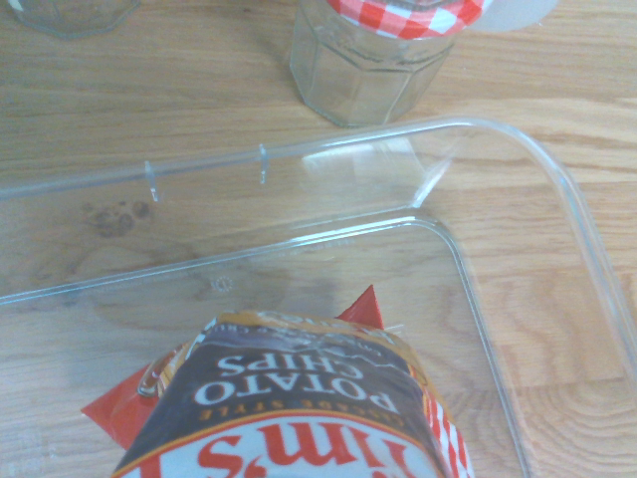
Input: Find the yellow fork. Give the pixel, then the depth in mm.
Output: not in the image
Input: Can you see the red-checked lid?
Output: yes
